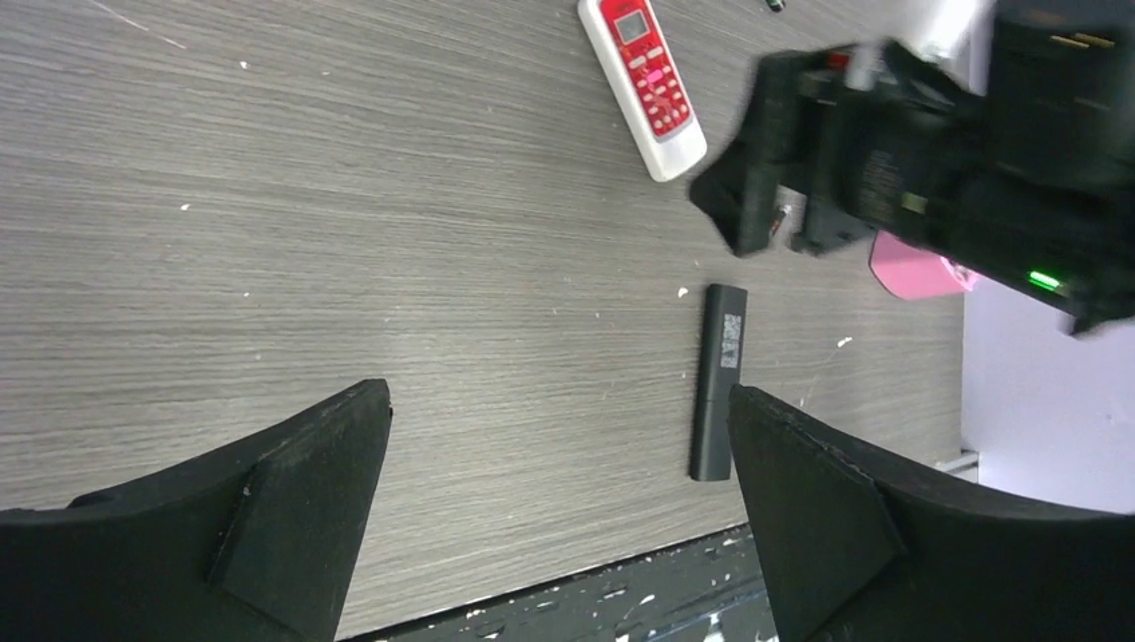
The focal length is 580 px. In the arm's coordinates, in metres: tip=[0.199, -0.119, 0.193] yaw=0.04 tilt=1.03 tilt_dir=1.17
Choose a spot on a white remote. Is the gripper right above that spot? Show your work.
White remote: at (624, 56)
Spot straight below the gripper: (355, 361)
Error right in the image ≈ 0.166 m
Error up in the image ≈ 0.197 m
Image right, in the arm's axes = (cos(yaw), sin(yaw)) = (cos(0.04), sin(0.04)) = (0.999, 0.040)
Image up, in the arm's axes = (-sin(yaw), cos(yaw)) = (-0.040, 0.999)
Move = error right · image right + error up · image up = 0.166 · (0.999, 0.040) + 0.197 · (-0.040, 0.999) = (0.158, 0.203) m
New position = tip + move = (0.199, -0.119) + (0.158, 0.203) = (0.357, 0.084) m
Distance to move = √(0.158² + 0.203²) = 0.257 m
Lined up (within 0.02 m)? 0.257 ≥ 0.02, so no
